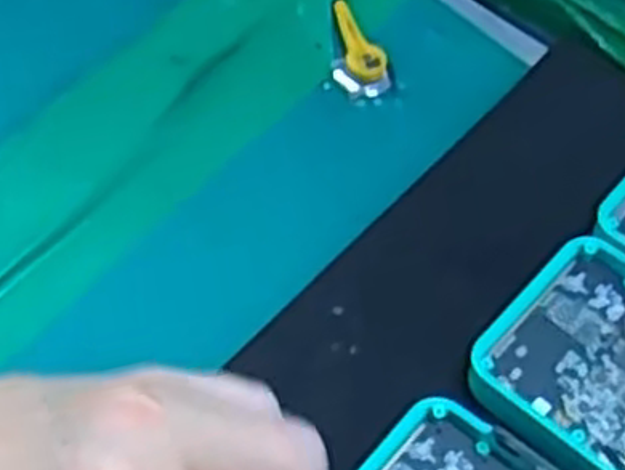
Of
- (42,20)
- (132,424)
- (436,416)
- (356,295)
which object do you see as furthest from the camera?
(42,20)

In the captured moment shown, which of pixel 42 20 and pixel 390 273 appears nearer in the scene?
pixel 390 273

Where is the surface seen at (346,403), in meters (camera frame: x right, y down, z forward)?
(0.012, 0.058, 0.385)

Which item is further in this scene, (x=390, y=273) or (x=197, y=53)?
(x=197, y=53)

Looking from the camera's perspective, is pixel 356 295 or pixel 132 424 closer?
pixel 132 424

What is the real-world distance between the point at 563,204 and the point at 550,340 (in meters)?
0.061

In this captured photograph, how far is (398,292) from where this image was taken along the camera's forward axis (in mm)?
406

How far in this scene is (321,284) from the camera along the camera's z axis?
40.2 cm

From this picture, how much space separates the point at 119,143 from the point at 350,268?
0.338 ft

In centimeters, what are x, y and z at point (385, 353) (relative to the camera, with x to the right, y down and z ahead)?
(2.6, 4.2, 39.3)

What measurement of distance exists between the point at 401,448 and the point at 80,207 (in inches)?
5.90

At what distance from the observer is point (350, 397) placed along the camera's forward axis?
1.265 ft

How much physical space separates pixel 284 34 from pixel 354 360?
0.150m

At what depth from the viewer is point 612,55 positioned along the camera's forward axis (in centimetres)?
46.8

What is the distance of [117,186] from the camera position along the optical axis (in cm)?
42.0

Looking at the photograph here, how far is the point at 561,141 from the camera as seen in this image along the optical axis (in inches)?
17.62

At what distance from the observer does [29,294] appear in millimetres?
397

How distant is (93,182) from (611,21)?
220 mm

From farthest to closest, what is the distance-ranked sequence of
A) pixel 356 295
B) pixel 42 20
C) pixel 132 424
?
1. pixel 42 20
2. pixel 356 295
3. pixel 132 424

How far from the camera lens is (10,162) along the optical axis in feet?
1.370

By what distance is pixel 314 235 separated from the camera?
43.3 cm

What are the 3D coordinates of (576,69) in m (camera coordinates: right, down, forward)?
(0.107, -0.067, 0.467)

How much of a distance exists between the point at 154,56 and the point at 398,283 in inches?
5.41
